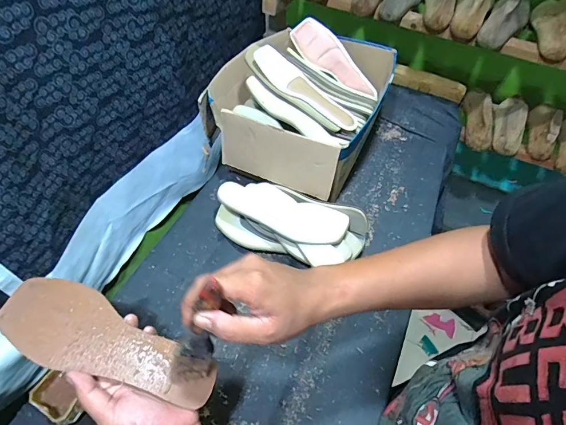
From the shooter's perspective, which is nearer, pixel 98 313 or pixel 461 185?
pixel 98 313

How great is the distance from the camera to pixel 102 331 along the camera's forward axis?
39.8 cm

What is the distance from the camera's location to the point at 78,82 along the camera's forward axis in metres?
0.629

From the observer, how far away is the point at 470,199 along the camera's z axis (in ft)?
3.516

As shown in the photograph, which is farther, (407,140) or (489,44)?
(407,140)

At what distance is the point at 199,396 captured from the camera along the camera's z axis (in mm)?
386

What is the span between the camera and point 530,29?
801mm

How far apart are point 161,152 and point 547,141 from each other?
912 mm

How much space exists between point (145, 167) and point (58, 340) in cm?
54.5

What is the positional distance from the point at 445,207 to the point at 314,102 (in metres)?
0.548

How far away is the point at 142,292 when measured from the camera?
61.7 cm

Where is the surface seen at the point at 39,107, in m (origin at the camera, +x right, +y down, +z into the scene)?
(-0.389, -0.167, 0.582)

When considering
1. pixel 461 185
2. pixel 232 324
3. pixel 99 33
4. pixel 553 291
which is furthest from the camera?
pixel 461 185

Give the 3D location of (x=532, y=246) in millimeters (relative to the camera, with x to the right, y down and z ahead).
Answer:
(225, 31, 329)

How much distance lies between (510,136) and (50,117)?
3.114 ft

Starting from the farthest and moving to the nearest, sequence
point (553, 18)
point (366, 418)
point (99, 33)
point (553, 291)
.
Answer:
point (553, 18) → point (99, 33) → point (366, 418) → point (553, 291)

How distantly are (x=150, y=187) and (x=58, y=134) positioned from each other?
290 mm

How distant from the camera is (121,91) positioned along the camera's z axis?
714 millimetres

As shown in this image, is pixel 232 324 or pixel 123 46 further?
pixel 123 46

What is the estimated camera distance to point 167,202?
3.281 feet

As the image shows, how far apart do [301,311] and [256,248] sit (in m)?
0.365

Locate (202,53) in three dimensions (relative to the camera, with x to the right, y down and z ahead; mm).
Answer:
(-197, -388, 891)

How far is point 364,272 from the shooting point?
15.11 inches
